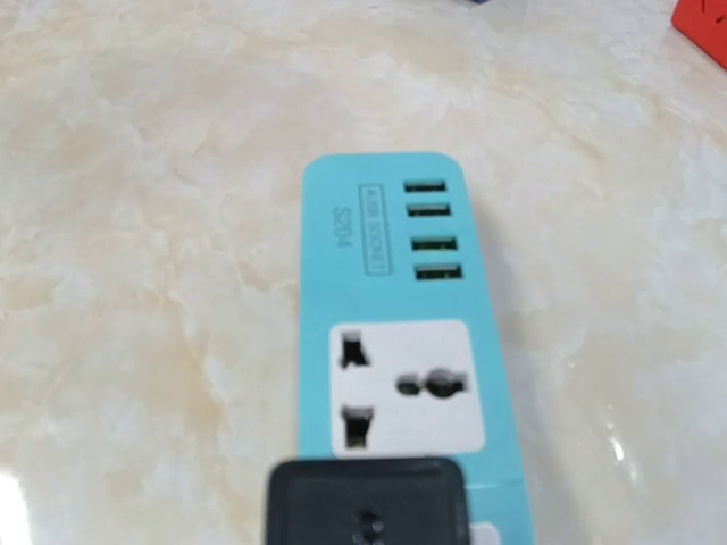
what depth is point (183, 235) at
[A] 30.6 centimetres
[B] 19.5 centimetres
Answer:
B
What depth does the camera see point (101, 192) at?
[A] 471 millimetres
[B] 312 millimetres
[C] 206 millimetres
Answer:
C
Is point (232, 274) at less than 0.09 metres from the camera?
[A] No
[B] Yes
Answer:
A
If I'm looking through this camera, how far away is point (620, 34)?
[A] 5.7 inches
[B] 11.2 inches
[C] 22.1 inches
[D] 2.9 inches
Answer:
B
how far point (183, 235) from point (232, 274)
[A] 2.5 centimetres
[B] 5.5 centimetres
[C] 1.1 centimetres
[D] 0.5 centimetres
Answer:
A
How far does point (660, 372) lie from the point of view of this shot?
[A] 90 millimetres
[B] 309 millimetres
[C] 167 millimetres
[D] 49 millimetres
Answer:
C
